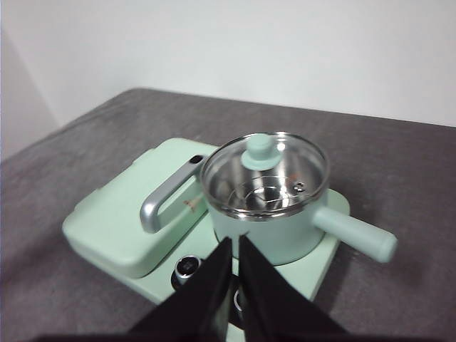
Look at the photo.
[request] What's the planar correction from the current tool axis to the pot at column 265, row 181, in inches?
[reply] 1.5 in right, then 3.2 in down
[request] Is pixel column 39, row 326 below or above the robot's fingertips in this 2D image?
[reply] below
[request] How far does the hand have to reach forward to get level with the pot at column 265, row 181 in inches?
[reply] 10.0 in
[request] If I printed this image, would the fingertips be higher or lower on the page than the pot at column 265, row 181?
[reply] lower
